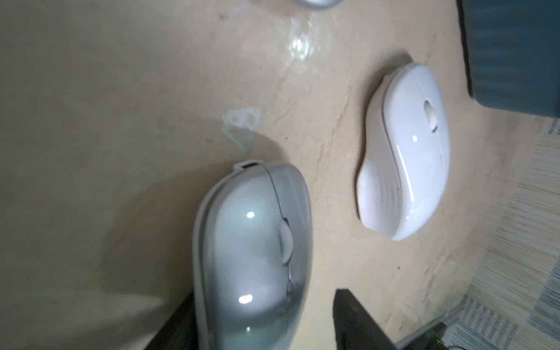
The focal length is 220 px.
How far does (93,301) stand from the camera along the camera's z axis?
0.067 meters

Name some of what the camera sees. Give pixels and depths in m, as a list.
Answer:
- grey mouse (254,256): 0.070 m

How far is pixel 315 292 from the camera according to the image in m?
0.143

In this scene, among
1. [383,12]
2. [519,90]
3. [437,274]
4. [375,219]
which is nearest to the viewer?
[383,12]

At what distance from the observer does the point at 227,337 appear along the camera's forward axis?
0.220 ft

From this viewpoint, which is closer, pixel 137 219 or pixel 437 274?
pixel 137 219

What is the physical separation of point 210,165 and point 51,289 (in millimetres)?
53

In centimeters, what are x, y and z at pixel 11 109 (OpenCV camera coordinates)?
(-5.7, -1.3, 4.6)

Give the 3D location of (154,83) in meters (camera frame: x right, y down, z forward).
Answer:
(-0.034, -0.023, 0.060)

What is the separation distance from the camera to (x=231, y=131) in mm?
77

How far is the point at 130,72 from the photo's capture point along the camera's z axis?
0.183 ft

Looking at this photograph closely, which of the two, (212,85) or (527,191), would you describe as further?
(527,191)

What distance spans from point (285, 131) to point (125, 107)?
0.179 feet

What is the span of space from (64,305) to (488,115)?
0.361 metres

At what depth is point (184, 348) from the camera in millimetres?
71

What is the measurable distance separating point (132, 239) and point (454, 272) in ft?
1.704

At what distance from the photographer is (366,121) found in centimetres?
12.0

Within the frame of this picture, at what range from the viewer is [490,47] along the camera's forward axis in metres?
0.150
